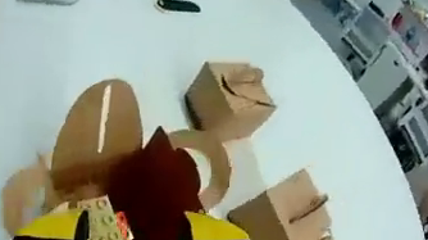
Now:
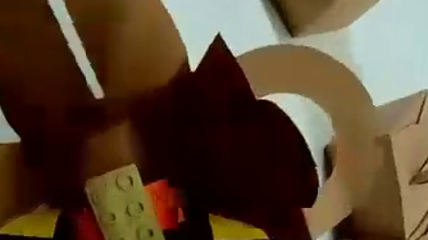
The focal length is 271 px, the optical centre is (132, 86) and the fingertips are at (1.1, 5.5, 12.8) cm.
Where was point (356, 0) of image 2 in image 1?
[248, 116]
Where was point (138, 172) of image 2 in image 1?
[109, 200]
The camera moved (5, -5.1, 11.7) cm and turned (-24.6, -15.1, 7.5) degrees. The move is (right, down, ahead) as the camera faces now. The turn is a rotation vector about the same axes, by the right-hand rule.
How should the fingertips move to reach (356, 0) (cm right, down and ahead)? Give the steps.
In image 1: (248, 116)
Lens distortion: too large to triangulate
Depth by eye ~ 16.6 cm
Right of the camera ~ 19.5 cm
Down from the camera ~ -7.4 cm
From the fingertips = (right, down, depth) - fingertips = (19.5, -7.4, 16.6) - (1.1, 5.5, 12.8) = (18.4, -12.9, 3.8) cm
Between the fingers? no
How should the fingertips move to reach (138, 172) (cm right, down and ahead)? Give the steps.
In image 1: (109, 200)
Lens distortion: too large to triangulate
Depth by eye ~ 13.7 cm
Right of the camera ~ 0.3 cm
Down from the camera ~ 4.5 cm
From the fingertips = (right, down, depth) - fingertips = (0.3, 4.5, 13.7) - (1.1, 5.5, 12.8) = (-0.8, -1.0, 0.9) cm
Between the fingers? maybe
